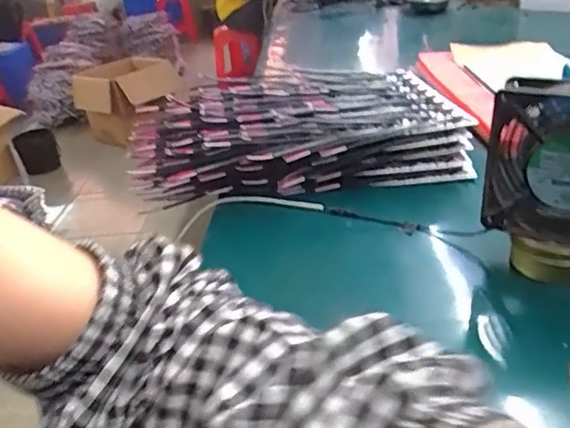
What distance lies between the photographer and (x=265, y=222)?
60.3 centimetres

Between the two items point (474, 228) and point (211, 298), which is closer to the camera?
point (211, 298)

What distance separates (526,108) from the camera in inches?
15.76

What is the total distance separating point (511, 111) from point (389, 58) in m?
1.316

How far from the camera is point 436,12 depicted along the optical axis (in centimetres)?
128.7

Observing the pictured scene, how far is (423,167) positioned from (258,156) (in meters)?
0.185

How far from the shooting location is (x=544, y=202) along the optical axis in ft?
1.351

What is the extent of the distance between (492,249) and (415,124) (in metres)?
0.176

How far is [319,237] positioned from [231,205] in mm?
107

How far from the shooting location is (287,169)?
0.572 m

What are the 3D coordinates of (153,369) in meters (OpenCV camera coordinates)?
(-0.062, 0.073, 0.255)

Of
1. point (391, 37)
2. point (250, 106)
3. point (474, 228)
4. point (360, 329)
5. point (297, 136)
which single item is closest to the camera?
point (360, 329)

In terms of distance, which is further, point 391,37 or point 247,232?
point 391,37

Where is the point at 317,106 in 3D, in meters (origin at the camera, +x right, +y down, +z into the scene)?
(0.036, -0.121, 0.604)

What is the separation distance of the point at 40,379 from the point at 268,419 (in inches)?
4.43

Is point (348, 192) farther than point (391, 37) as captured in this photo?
No

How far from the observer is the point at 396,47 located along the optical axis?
5.196ft

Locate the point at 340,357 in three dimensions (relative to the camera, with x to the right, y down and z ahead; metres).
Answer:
(0.021, 0.054, 0.205)

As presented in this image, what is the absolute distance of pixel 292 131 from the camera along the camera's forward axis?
1.900ft

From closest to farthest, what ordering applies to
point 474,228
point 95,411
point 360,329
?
point 360,329 → point 95,411 → point 474,228

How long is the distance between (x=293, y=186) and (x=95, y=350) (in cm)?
36.9

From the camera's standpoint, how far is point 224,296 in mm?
279

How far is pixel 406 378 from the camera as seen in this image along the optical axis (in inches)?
7.13
